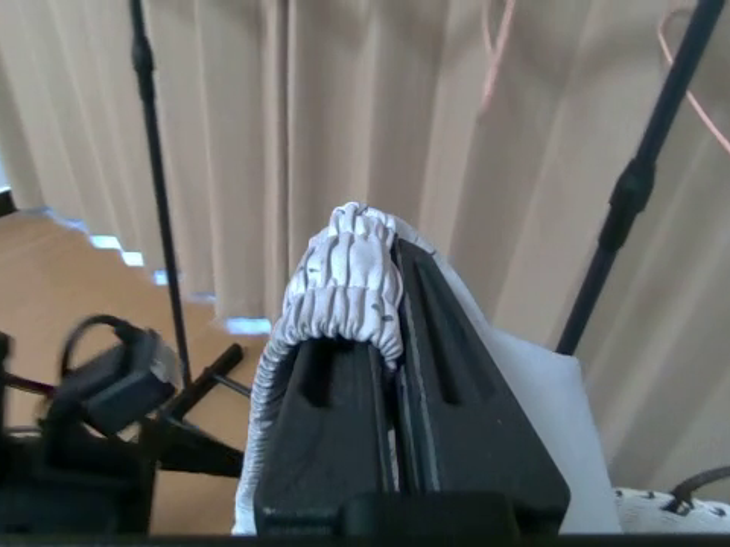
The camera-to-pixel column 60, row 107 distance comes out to 1.2 m.
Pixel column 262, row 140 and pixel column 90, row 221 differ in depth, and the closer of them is pixel column 262, row 140.
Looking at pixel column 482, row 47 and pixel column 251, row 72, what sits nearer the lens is pixel column 482, row 47.
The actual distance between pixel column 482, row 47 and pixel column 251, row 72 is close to 0.4 m.
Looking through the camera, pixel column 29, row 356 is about 1.3 m away.
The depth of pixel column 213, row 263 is 1.3 m.
